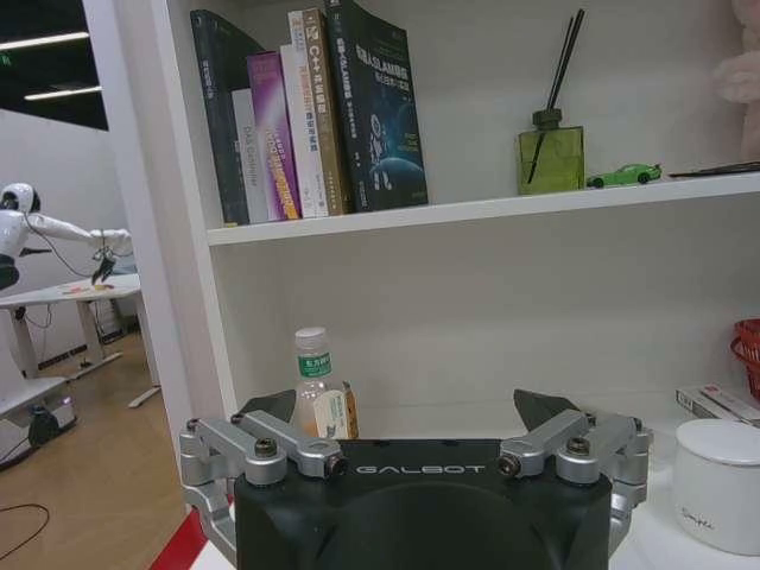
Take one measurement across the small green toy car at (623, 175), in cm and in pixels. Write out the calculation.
True size ≈ 8.8 cm
Opposite edges: (587, 179), (661, 171)
Size in the image = √((661 - 587)² + (179 - 171)²) = 74 px
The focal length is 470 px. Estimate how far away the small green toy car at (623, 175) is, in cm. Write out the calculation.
Depth = focal length · true size / size in the image = 470 · 8.8 / 74 = 55.9 cm
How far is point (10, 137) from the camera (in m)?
3.785
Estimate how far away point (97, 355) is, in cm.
376.4
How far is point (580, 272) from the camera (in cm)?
73.0
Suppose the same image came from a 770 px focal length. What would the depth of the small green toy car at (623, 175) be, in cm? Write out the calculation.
Depth = focal length · true size / size in the image = 770 · 8.8 / 74 = 91.6 cm
